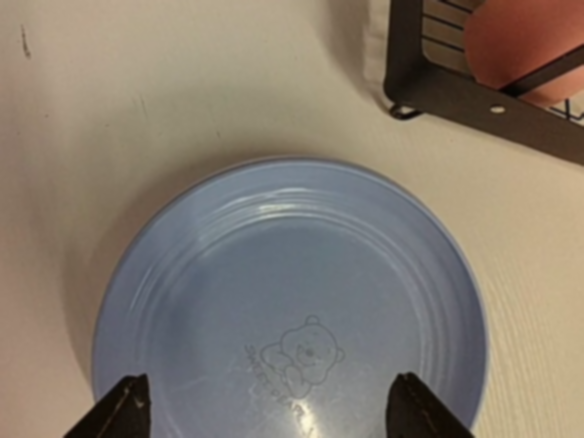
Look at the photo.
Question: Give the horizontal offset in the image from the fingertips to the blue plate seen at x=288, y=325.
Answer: Should be 0.4 inches right.

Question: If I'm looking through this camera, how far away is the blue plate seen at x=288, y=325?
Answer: 8.1 inches or so.

